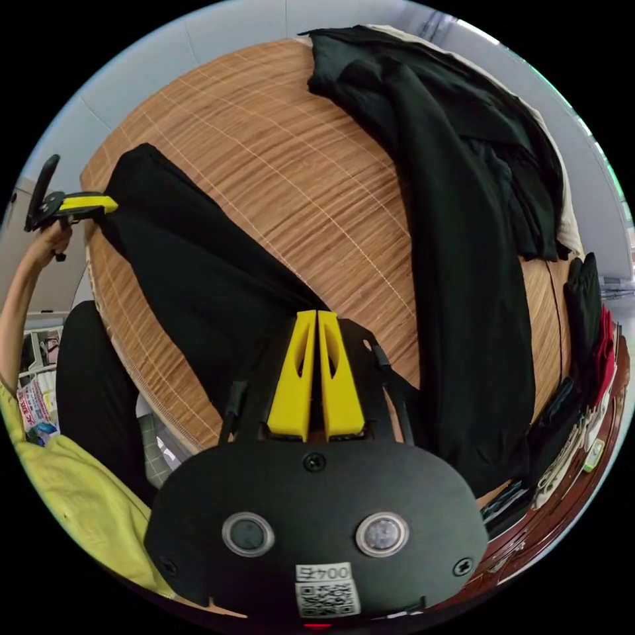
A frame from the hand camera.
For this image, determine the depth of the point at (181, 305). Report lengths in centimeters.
17.4 centimeters
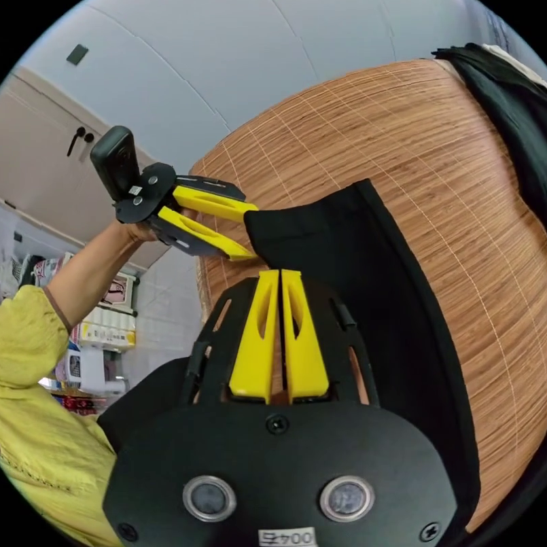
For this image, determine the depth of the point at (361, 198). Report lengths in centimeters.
20.5 centimeters
